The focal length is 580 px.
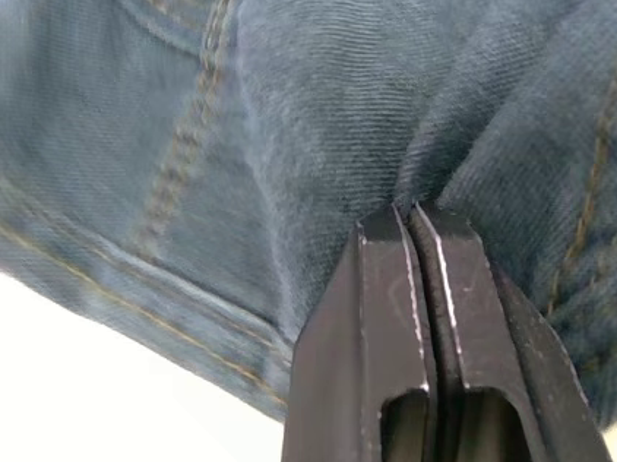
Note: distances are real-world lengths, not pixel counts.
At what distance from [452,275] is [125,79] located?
0.08 metres

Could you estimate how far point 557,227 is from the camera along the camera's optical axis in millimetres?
82

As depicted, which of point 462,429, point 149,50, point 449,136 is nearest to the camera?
point 462,429

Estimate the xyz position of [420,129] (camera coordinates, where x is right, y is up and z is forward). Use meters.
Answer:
(0.018, 0.017, 0.092)

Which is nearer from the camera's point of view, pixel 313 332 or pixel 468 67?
pixel 313 332

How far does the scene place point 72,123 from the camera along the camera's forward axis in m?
0.12

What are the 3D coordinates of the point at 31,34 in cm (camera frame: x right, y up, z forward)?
(-5.8, 4.1, 12.2)

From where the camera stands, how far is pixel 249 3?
10.9 centimetres

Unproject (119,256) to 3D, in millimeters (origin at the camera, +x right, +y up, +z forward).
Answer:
(-37, -5, 118)

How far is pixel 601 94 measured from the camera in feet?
0.26

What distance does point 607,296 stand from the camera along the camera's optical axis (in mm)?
77

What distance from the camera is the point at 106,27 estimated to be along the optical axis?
0.12 m

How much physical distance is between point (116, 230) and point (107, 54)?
3.7cm

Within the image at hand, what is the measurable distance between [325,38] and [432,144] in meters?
0.03

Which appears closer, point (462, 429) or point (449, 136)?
point (462, 429)

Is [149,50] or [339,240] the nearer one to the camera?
[339,240]

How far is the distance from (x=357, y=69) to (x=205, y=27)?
0.04 meters

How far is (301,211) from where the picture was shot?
98 mm

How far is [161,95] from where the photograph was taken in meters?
0.12

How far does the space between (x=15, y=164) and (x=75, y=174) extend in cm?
1.3

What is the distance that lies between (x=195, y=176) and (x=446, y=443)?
0.07m

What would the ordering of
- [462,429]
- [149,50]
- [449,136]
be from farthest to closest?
[149,50] → [449,136] → [462,429]

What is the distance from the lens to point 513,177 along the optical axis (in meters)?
0.08
